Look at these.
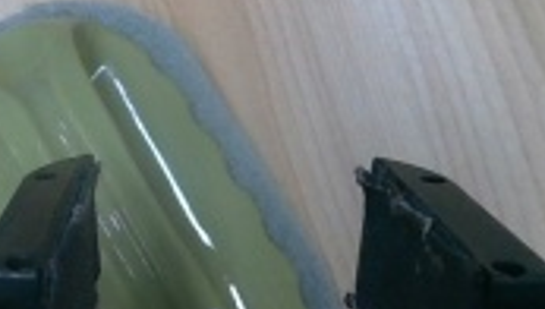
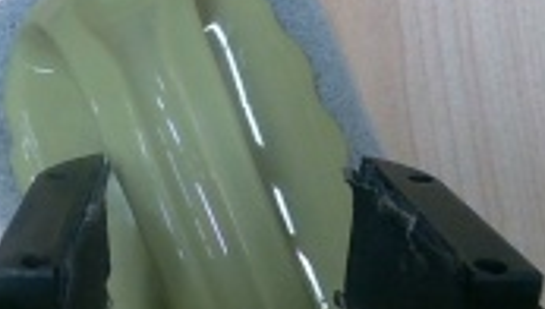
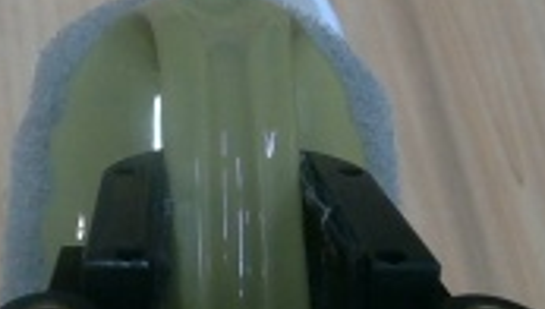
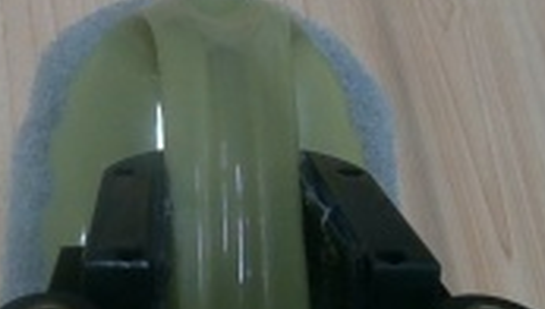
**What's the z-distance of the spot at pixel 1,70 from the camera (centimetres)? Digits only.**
19.8

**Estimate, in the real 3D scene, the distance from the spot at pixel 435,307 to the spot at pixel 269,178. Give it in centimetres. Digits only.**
2.9

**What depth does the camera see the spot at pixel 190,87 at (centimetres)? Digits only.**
9.8

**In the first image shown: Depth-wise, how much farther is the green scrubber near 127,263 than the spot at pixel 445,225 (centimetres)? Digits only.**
6.6

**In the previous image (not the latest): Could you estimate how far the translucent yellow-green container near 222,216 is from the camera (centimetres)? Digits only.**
9.3

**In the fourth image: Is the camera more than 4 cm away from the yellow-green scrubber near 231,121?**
yes

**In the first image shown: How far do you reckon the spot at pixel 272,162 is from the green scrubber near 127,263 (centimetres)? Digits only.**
5.8

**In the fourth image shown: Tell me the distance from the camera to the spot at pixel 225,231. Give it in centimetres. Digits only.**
9.2

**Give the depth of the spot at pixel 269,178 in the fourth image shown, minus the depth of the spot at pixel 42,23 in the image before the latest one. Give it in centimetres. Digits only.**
-12.3

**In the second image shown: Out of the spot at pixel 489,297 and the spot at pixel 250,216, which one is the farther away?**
spot at pixel 250,216

